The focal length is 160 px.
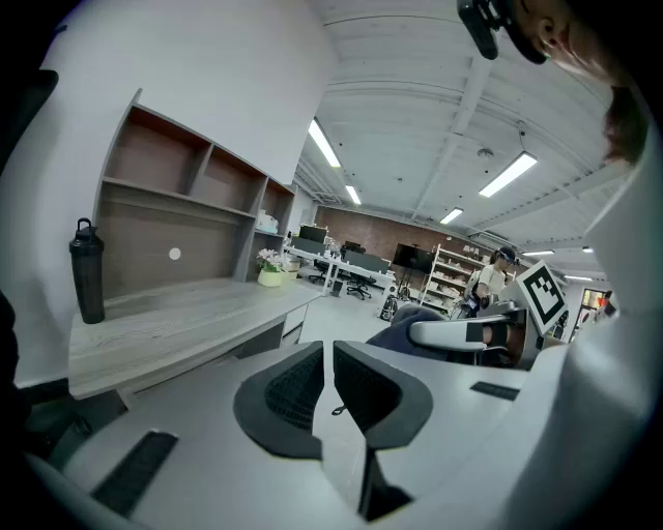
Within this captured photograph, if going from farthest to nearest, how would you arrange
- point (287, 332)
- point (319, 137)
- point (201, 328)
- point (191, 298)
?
point (319, 137) > point (287, 332) > point (191, 298) > point (201, 328)

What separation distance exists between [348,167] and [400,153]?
1267 millimetres

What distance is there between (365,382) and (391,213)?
552.2 cm

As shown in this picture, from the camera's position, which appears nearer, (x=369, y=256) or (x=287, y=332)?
(x=287, y=332)

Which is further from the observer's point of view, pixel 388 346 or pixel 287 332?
pixel 287 332

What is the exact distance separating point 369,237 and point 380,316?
294.0 cm

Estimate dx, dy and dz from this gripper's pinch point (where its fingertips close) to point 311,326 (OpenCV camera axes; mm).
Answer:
(-255, 835, 2018)

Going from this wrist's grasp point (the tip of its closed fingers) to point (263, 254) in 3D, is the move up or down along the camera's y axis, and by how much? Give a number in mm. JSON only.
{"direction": "up", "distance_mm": 106}

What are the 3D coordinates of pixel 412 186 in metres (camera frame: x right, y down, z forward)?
(1.947, -1.801, 3.149)

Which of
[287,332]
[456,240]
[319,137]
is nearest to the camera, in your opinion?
[287,332]

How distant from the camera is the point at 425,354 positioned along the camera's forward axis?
0.13 meters

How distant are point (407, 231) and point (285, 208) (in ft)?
16.45

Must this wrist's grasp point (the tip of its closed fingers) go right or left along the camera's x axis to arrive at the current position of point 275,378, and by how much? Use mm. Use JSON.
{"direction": "left", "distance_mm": 32}

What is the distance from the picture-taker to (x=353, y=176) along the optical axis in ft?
11.62

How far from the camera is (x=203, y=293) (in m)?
0.50

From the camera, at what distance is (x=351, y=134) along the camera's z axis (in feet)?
6.74

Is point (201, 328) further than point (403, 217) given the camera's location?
No

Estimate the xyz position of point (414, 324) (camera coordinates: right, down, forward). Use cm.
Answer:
(9.1, 6.4, 14.7)

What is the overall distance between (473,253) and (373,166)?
4627mm

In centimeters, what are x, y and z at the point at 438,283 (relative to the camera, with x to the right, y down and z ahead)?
(370.3, 63.4, 461.4)

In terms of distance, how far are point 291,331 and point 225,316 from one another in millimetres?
430

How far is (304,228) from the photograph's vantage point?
327.7 centimetres

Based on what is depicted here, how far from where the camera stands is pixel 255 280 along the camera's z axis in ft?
2.70

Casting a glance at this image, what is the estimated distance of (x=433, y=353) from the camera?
0.428 feet

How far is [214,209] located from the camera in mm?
579

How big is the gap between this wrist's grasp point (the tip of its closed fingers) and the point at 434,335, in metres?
0.10

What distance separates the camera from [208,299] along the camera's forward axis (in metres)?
0.47
